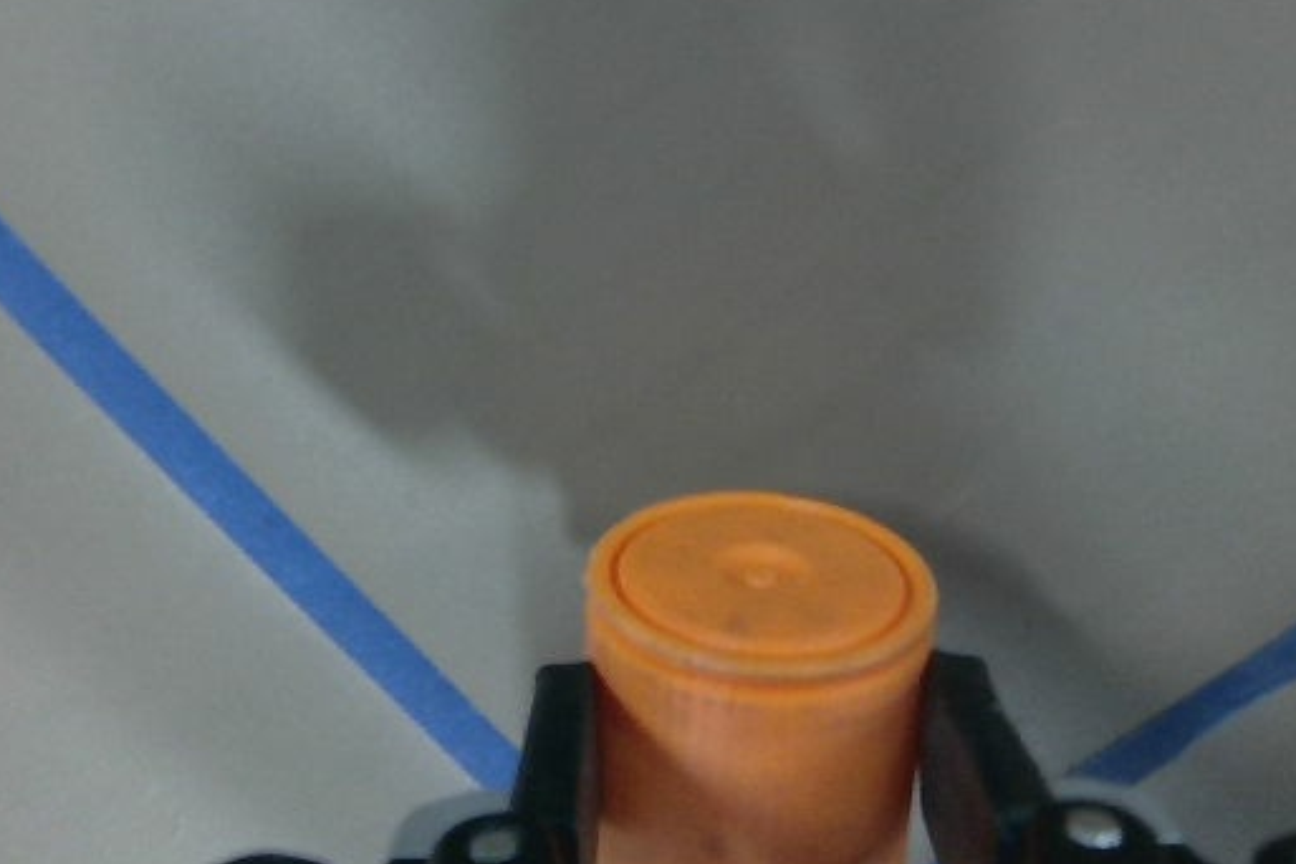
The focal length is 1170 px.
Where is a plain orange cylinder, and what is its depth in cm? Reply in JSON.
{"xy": [761, 622], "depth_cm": 14.5}
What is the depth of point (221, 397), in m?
0.187
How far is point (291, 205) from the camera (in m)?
0.180
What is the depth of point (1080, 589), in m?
0.203
